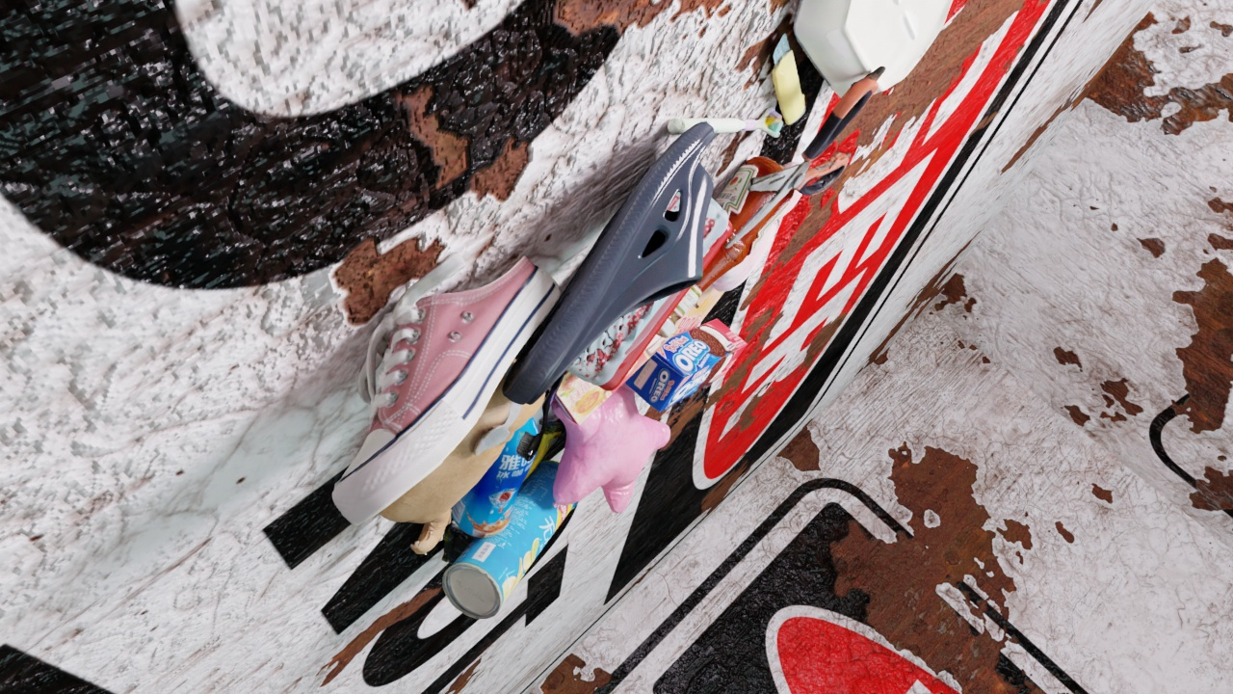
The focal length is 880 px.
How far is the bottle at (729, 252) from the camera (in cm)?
88.5
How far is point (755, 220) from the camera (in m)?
0.95
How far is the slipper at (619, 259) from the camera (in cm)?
69.0
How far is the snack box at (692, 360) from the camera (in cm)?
104.9
